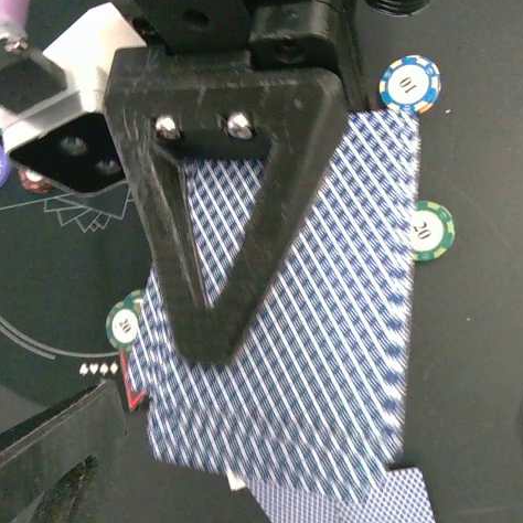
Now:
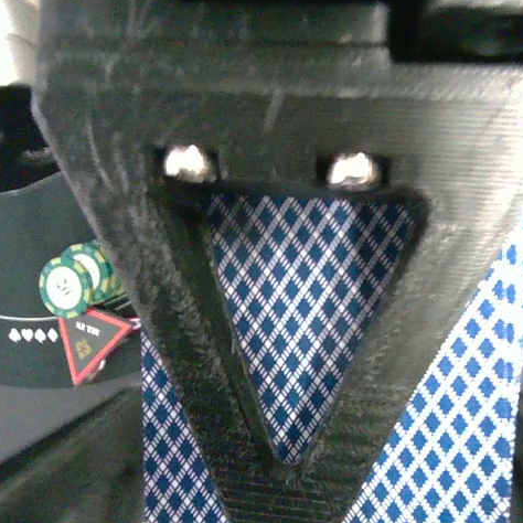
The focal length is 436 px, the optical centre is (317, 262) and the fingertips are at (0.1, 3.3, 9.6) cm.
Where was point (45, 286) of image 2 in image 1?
[111, 325]
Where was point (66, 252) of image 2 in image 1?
[128, 297]
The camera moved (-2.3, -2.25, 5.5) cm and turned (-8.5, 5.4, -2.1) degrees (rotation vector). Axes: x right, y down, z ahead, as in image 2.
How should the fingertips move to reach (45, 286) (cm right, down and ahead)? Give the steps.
Match in image 1: (111, 325)
Lens distortion: small
Without the rotation = (111, 325) rotated by (8.5, -5.4, 2.1) degrees = (59, 253)
Parallax in y = 253 − 286 = -33 px
Pixels from centre = 253 − 262 = -9 px
Depth = (focal length × move down − pixels from centre × move ahead) / parallax = (436 × (-2.25) − (-9) × 5.5) / (-33) = (-981 − (-49.5)) / (-33) = -931.5 / (-33) = 28.2 cm
Right of the camera ≈ -17.8 cm
Down from the camera ≈ 1.6 cm
Offset = (right, down, depth) − fingertips = (-17.8, 1.6, 28.2) − (0.1, 3.3, 9.6) = (-17.9, -1.7, 18.6) cm
Would the fingertips close on that exact spot? no
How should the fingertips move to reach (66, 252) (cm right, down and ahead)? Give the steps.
Match in image 1: (128, 297)
Lens distortion: small
Without the rotation = (128, 297) rotated by (8.5, -5.4, 2.1) degrees = (77, 224)
Parallax in y = 224 − 252 = -28 px
Pixels from centre = 224 − 262 = -38 px
Depth = (focal length × move down − pixels from centre × move ahead) / parallax = (436 × (-2.25) − (-38) × 5.5) / (-28) = (-981 − (-209)) / (-28) = -772 / (-28) = 27.6 cm
Right of the camera ≈ -16.1 cm
Down from the camera ≈ -0.7 cm
Offset = (right, down, depth) − fingertips = (-16.1, -0.7, 27.6) − (0.1, 3.3, 9.6) = (-16.2, -4.0, 18.0) cm
Would the fingertips close on that exact spot? no
